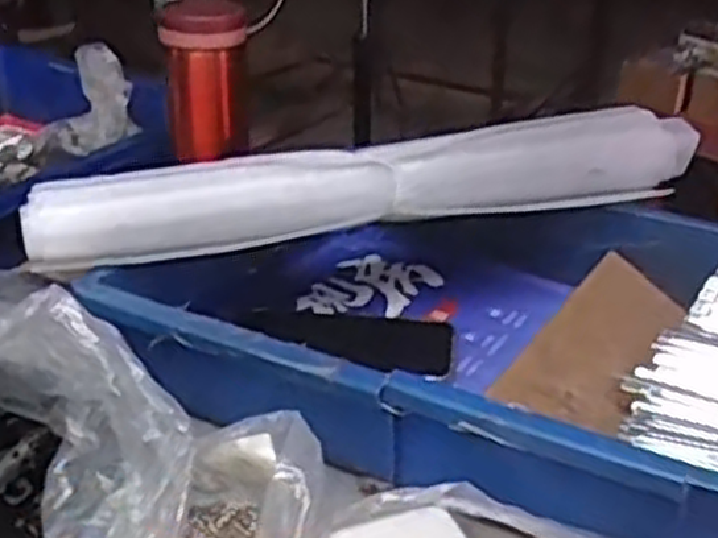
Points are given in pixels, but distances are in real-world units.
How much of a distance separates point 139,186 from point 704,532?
35.3 centimetres

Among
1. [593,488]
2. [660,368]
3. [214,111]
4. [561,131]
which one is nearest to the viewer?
[593,488]

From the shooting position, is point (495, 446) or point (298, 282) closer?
point (495, 446)

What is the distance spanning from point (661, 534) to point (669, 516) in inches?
0.52

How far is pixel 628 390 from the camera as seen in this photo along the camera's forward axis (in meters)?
0.549

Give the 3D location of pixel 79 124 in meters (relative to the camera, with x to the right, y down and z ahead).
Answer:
(-0.208, -0.108, 0.777)

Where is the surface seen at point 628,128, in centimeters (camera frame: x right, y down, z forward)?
(17.6, -9.2, 65.3)

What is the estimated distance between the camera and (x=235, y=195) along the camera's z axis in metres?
0.593

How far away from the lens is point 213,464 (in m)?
0.495

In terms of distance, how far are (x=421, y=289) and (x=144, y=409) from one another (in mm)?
308

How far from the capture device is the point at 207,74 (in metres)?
0.707

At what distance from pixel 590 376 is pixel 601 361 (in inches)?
0.68

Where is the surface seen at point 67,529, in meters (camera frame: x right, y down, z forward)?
(-0.128, 0.115, 0.452)

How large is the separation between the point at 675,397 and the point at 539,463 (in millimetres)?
116

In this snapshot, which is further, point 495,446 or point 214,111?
point 214,111

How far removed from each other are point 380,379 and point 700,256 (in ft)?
0.878

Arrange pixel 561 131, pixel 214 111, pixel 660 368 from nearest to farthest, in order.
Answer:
pixel 660 368, pixel 561 131, pixel 214 111

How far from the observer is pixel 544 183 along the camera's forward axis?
643mm

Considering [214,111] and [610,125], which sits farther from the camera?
[214,111]

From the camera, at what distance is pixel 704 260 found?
63.9cm

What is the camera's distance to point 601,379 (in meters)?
0.562

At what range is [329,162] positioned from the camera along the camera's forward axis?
2.040 feet

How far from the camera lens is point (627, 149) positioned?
65.3cm
